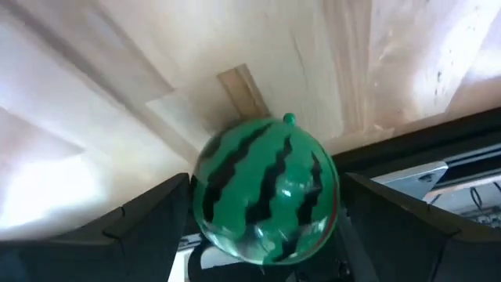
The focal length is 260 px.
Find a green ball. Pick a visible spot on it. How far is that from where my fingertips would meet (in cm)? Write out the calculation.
Where the fingertips would meet: at (273, 183), depth ≈ 10.9 cm
Green ball: at (264, 181), depth ≈ 8.4 cm
Ahead = object depth − fingertip depth = 8.4 − 10.9 = -2.5 cm
Right of the fingertips ≈ -0.5 cm
Down from the fingertips ≈ -0.5 cm
Distance = √(ahead² + right² + down²) = √((-2.5)² + (-0.5)² + (-0.5)²) = 2.6 cm
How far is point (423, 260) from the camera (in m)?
0.067
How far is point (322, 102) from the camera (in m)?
0.117
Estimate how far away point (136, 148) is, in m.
0.126
